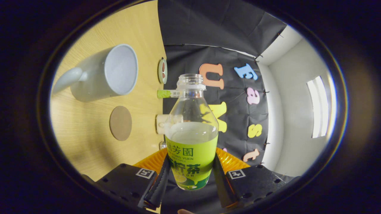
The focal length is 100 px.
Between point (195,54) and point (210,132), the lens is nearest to point (210,132).
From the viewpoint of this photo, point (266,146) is 1001 mm away.
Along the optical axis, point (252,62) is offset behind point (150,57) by 639 mm.
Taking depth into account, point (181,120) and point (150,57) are 584 mm apart.
